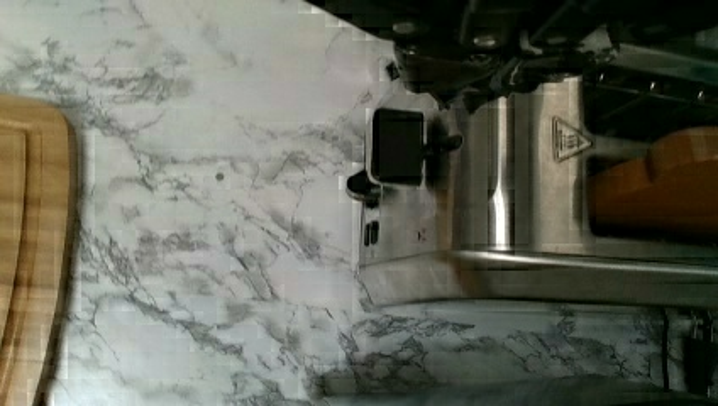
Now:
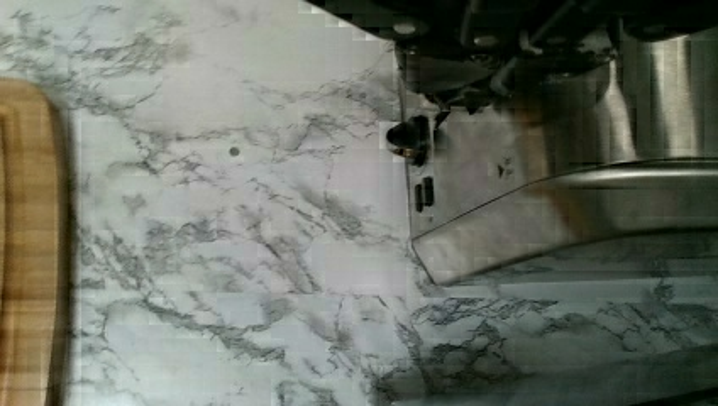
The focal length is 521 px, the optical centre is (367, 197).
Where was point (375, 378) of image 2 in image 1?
[315, 375]
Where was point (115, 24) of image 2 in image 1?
[129, 56]
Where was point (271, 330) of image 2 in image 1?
[233, 329]
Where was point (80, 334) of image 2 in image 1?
[74, 318]
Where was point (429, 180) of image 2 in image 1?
[375, 223]
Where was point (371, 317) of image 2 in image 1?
[318, 325]
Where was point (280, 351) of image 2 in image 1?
[238, 346]
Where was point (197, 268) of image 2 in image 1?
[177, 272]
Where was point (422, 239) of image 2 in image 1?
[365, 269]
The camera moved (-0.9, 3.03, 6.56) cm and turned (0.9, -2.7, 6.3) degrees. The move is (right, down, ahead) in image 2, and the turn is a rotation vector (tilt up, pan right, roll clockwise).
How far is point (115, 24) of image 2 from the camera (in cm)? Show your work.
Match in image 1: (129, 56)
Lens distortion: small
Corrected for the turn = (129, 56) rotated by (-0.9, 2.7, -6.3) degrees = (146, 92)
Disparity in y = 92 - 24 = 68 px
Pixels from centre = 92 - 197 = -105 px
Depth = (focal length * move down - pixels from centre * move ahead) / disparity = (521 * 3.03 - (-105) * 6.56) / 68 = (1578.63 - (-688.8)) / 68 = 2267.43 / 68 = 33.3 cm
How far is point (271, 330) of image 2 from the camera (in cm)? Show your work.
Match in image 1: (233, 329)
Lens distortion: small
Corrected for the turn = (233, 329) rotated by (-0.9, 2.7, -6.3) degrees = (274, 349)
Disparity in y = 349 - 330 = 19 px
Pixels from centre = 349 - 197 = 152 px
Depth = (focal length * move down - pixels from centre * move ahead) / disparity = (521 * 3.03 - 152 * 6.56) / 19 = (1578.63 - 997.12) / 19 = 581.51 / 19 = 30.6 cm
